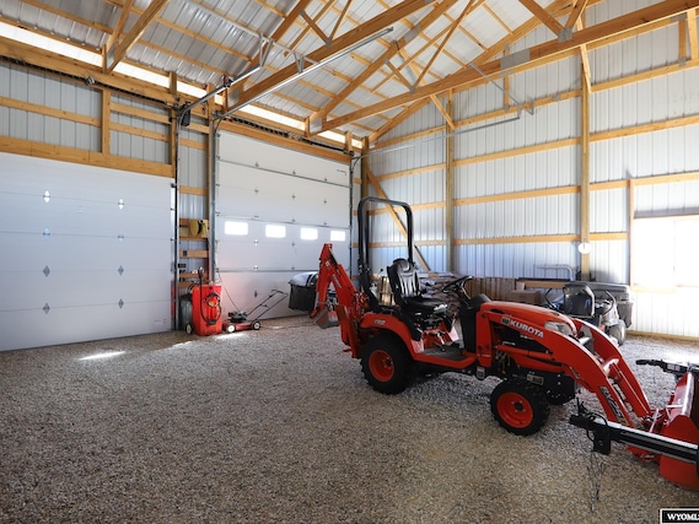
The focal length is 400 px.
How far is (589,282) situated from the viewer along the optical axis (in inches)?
301

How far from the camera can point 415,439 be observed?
3.14m

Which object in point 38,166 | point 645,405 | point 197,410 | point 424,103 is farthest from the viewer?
point 424,103

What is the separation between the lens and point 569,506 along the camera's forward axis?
235 centimetres

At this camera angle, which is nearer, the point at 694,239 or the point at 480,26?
the point at 694,239

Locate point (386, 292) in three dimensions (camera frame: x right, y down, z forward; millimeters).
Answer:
(936, 790, 10279)

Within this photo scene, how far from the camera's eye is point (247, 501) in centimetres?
231

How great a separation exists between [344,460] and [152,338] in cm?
557

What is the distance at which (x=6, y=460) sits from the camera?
2.69m

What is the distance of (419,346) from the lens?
4.03 metres

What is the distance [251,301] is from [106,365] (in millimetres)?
4082

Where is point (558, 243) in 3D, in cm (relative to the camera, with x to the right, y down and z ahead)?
(444, -39, 865)

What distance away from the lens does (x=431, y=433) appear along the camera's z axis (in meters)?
3.26

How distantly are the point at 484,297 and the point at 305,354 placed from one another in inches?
124

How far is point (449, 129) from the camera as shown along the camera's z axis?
10.2 metres

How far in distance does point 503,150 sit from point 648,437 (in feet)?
27.0

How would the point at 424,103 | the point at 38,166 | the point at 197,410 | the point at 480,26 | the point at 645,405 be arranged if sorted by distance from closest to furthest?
1. the point at 645,405
2. the point at 197,410
3. the point at 38,166
4. the point at 480,26
5. the point at 424,103

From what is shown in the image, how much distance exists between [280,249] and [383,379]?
612 cm

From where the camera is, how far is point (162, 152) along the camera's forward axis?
7886mm

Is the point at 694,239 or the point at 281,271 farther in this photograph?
the point at 281,271

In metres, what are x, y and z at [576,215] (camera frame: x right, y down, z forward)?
(4.70, -0.97, 8.43)

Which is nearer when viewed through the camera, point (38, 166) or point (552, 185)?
point (38, 166)

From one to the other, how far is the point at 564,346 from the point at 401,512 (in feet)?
5.72
